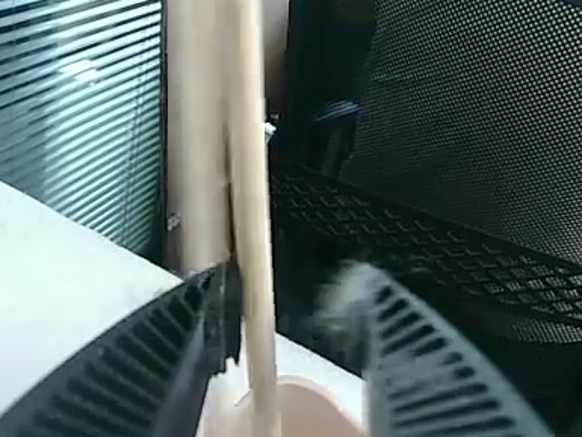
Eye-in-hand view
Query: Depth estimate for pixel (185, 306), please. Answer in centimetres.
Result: 11.5 cm.
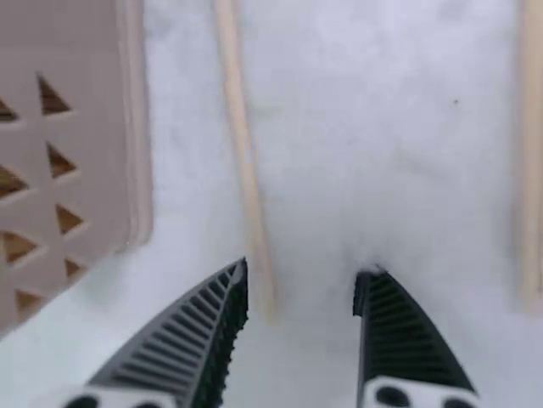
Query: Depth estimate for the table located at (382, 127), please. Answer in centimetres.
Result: 11.3 cm.
